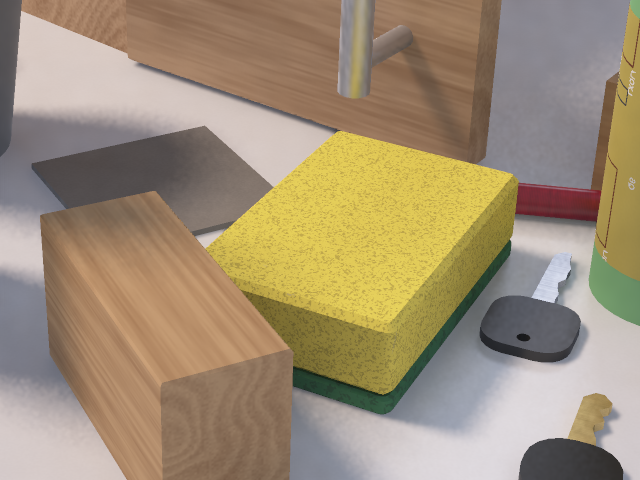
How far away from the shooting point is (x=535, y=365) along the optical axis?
423mm

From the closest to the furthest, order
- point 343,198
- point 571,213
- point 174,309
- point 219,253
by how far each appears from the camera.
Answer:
point 174,309, point 219,253, point 343,198, point 571,213

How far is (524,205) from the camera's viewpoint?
492mm

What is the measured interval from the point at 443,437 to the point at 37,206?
0.567ft

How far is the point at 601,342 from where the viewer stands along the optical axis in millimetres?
434

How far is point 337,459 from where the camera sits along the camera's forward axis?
1.257ft

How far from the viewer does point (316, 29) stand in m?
0.53

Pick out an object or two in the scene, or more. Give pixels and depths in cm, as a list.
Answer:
- tile (165, 168): 51.3 cm
- sponge (369, 261): 41.2 cm

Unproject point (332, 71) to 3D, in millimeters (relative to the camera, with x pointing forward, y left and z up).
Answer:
(533, -5, 61)

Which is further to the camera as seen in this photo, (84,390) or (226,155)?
(226,155)

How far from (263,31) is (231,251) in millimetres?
153

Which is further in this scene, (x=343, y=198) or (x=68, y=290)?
(x=343, y=198)

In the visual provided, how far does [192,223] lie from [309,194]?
0.176ft

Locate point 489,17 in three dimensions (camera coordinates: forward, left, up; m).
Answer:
(0.493, -0.057, 0.074)

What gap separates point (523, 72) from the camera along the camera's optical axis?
599 mm

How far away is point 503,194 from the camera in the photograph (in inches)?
17.74

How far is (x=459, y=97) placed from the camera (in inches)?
19.90

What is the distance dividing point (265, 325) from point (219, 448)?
3.1 centimetres
